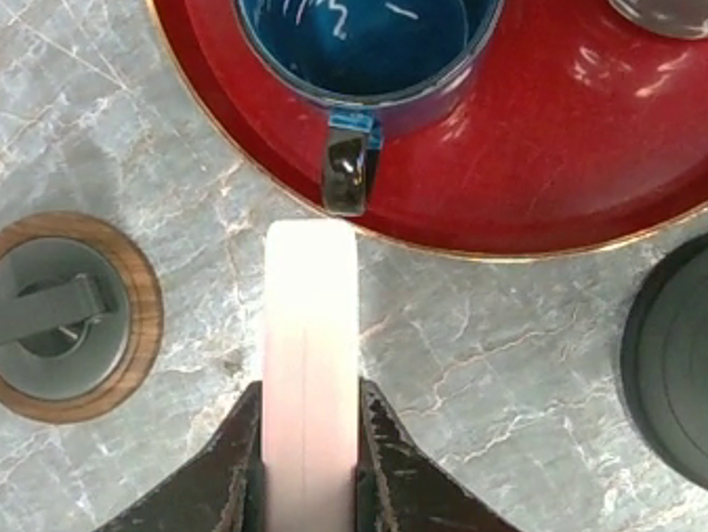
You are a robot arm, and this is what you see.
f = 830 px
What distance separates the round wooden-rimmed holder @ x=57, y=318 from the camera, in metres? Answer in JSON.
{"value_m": 0.328}
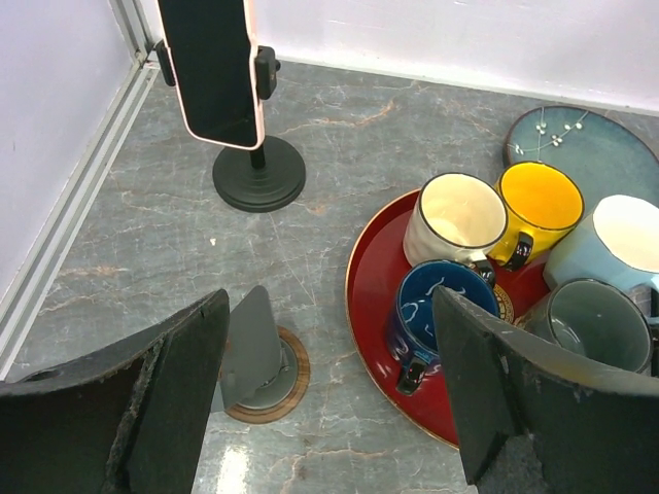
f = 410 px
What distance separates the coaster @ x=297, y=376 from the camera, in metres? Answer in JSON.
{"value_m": 0.379}
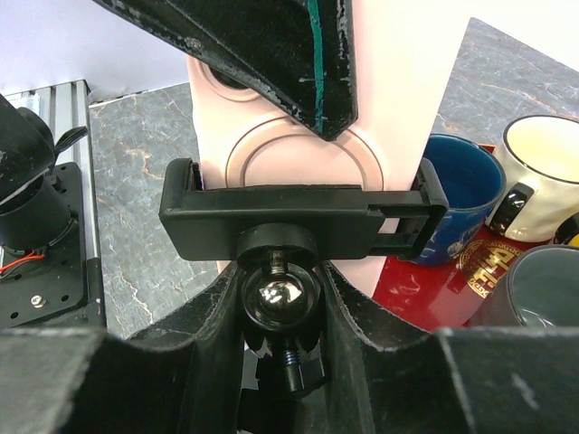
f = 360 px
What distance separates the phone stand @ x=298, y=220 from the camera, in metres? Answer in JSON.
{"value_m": 0.112}
